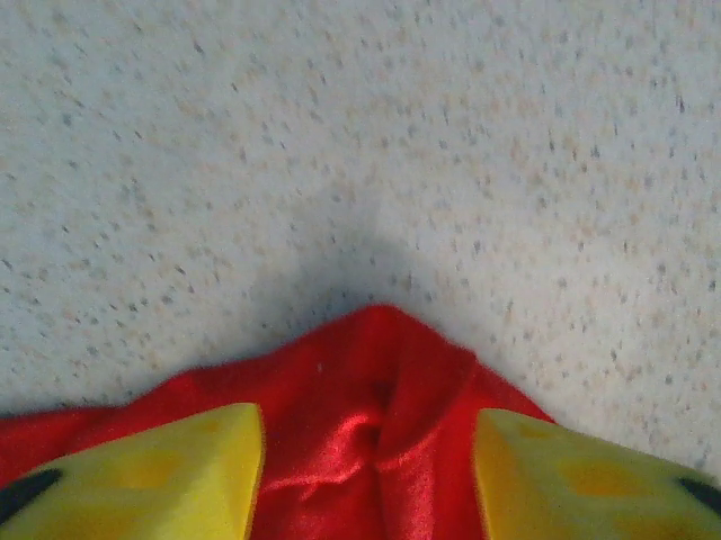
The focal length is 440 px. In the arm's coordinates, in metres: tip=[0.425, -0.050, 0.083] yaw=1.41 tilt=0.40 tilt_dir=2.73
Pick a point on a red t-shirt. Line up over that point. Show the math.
Red t-shirt: at (383, 371)
Going straight down, the gripper lands at: (353, 370)
Gap right in the image ≈ 0.009 m
Gap up in the image ≈ -0.002 m
Image right, in the arm's axes = (cos(yaw), sin(yaw)) = (cos(1.41), sin(1.41)) = (0.160, 0.987)
Image up, in the arm's axes = (-sin(yaw), cos(yaw)) = (-0.987, 0.160)
Move = gap right * image right + gap up * image up = 0.009 * (0.160, 0.987) + (-0.002) * (-0.987, 0.160) = (0.003, 0.009) m
Target = tip + move = (0.425, -0.050) + (0.003, 0.009) = (0.428, -0.041) m
Length of the move = sqrt(0.003^2 + 0.009^2) = 0.009 m
Lined up before moving (within 0.02 m)? 0.009 < 0.02, so yes
